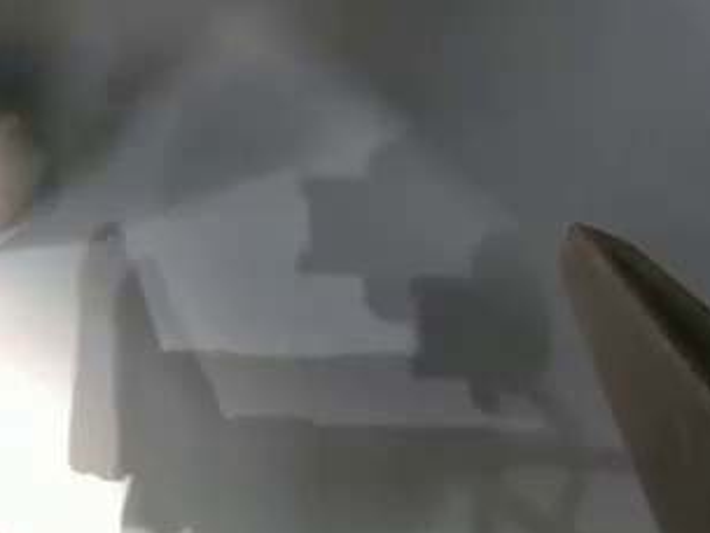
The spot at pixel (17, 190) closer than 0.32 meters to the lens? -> yep
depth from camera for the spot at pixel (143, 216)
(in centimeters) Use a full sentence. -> The spot at pixel (143, 216) has a depth from the camera of 20.5 centimeters.
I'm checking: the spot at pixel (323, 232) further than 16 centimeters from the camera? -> yep
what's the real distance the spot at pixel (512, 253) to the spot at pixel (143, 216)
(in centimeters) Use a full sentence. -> As the crow flies, the spot at pixel (512, 253) to the spot at pixel (143, 216) is 10.3 centimeters.
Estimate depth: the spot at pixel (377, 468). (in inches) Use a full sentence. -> Relative to the camera, the spot at pixel (377, 468) sits at a depth of 7.9 inches.
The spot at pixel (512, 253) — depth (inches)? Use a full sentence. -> Looking through the camera, the spot at pixel (512, 253) is about 8.8 inches away.
